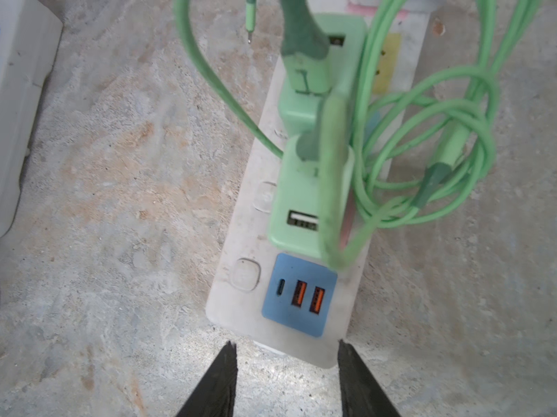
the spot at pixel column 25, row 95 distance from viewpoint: 0.21 m
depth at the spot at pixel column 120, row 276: 0.18 m
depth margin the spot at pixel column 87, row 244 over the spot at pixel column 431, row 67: 0.04 m
